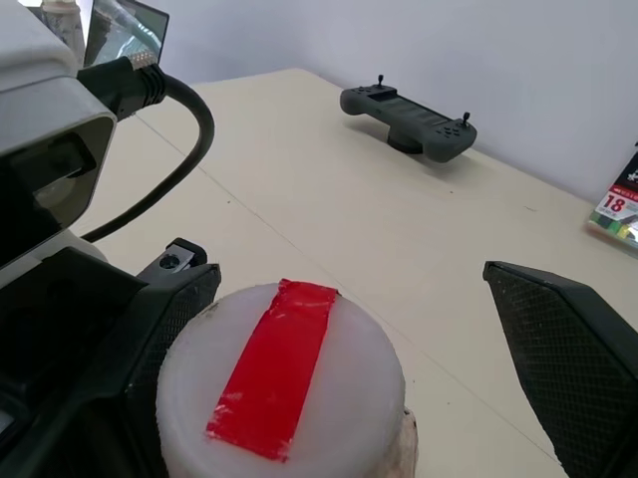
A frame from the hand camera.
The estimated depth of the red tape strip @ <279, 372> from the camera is 6.3 cm.
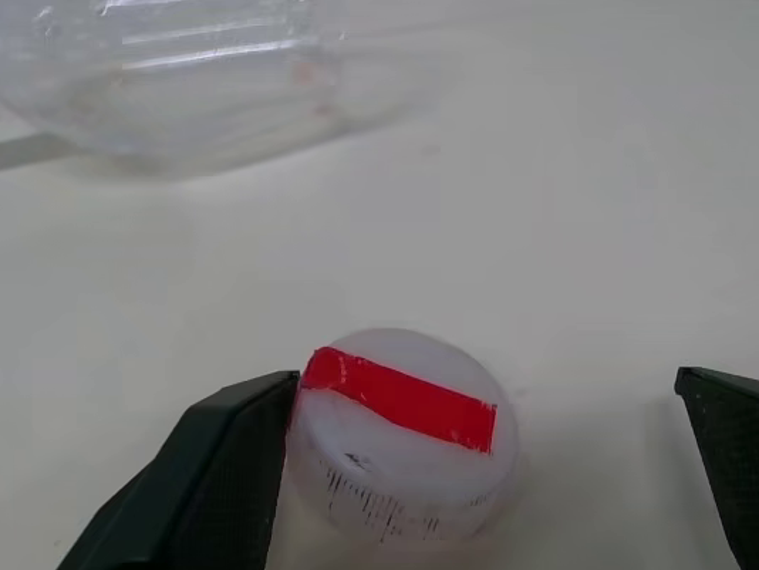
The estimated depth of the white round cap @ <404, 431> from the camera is 8.6 cm.
